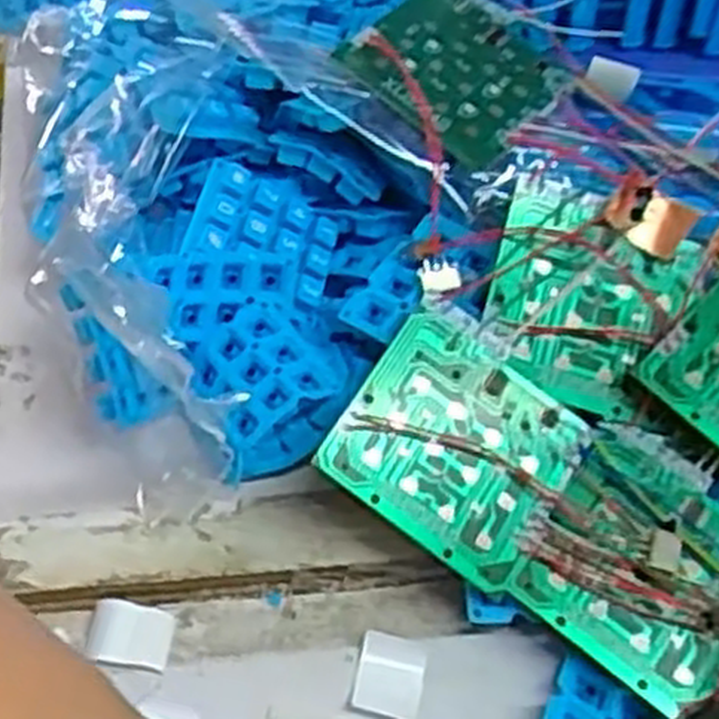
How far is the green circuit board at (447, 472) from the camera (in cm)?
34.5
